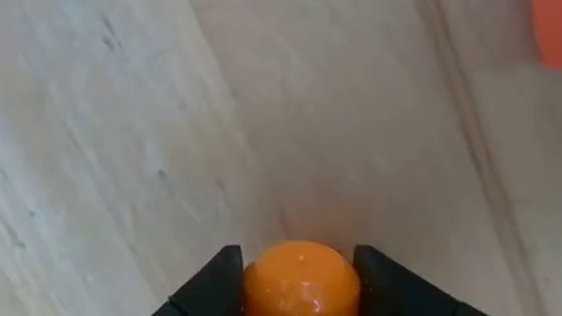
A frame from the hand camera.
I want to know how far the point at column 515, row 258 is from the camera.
about 10.8 centimeters
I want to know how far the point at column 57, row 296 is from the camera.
about 13.1 centimeters
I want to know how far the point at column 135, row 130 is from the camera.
about 11.4 centimeters
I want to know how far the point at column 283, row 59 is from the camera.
about 10.4 centimeters
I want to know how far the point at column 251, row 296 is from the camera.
about 8.9 centimeters
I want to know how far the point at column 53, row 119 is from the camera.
about 11.7 centimeters
